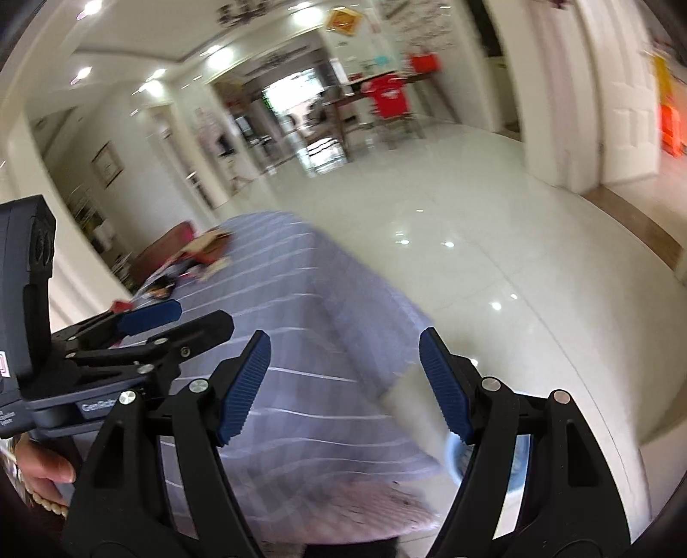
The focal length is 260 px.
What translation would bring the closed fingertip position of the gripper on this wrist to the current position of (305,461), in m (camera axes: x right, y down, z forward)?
(-0.039, 0.151, 0.070)

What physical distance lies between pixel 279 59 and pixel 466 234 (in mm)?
4802

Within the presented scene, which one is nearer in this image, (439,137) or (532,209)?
(532,209)

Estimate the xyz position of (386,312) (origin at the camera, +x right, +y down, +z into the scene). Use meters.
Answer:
(0.073, 0.085, 0.462)

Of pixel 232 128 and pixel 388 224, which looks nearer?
pixel 388 224

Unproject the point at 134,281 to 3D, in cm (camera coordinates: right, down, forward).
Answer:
(-298.2, 23.9, 287.1)

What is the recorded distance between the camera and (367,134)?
362.5 centimetres

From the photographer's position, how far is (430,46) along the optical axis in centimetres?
212.3

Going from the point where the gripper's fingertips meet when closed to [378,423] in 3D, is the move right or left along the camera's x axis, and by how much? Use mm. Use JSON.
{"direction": "right", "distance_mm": 35}

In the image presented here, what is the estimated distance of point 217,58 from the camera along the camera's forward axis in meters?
3.02

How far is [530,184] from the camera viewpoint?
1.32 metres

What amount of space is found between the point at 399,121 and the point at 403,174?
1615mm

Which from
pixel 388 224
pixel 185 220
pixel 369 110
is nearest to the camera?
pixel 388 224

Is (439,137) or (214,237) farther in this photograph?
(439,137)

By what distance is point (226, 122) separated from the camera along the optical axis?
3.65 metres

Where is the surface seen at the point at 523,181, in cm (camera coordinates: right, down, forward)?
(115.0, -53.5, 137.2)

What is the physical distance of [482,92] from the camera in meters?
1.88

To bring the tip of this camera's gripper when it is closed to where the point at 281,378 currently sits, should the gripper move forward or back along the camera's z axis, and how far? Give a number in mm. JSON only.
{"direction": "forward", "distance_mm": 60}

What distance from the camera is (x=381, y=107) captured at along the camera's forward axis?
239.2cm

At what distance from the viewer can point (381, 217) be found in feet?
5.57

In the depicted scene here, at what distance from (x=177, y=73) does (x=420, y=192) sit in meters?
4.33

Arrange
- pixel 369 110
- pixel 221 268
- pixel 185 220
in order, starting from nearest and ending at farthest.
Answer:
pixel 221 268 < pixel 185 220 < pixel 369 110

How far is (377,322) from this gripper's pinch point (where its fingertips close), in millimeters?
287

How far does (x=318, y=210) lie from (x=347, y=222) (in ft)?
1.48

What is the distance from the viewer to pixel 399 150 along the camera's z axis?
2.56 meters

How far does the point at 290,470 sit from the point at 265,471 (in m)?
0.03

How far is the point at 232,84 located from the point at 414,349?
17.587 feet
